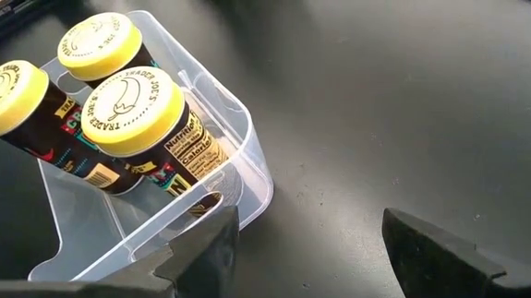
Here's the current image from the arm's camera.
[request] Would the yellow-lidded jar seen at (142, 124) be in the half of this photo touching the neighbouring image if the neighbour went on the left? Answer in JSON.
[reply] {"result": "yes"}
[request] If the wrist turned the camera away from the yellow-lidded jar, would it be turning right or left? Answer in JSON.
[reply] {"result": "right"}
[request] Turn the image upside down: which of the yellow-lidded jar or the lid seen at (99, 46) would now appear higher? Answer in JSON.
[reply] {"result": "the yellow-lidded jar"}
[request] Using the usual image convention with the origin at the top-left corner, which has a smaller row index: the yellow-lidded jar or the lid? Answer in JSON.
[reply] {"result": "the lid"}
